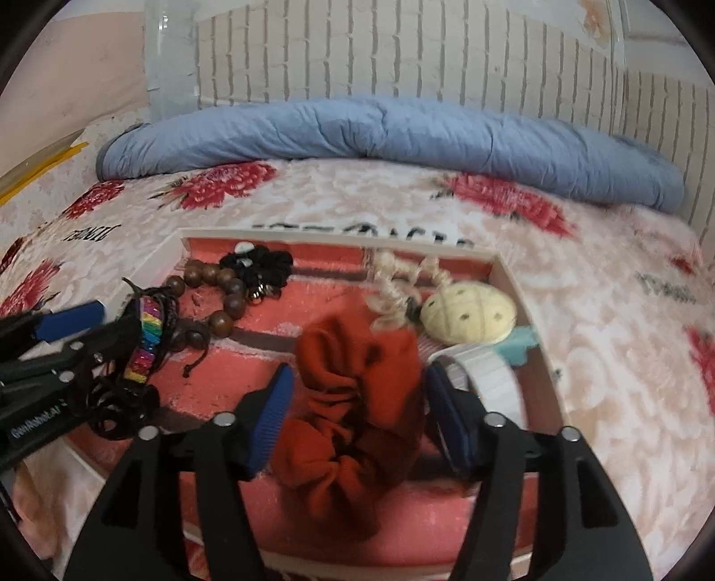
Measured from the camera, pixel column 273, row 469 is 10.4 cm away.
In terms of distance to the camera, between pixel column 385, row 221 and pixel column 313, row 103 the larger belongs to pixel column 313, row 103.
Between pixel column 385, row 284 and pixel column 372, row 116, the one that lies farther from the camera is pixel column 372, row 116.
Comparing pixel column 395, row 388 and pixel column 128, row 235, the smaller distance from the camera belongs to pixel column 395, row 388.
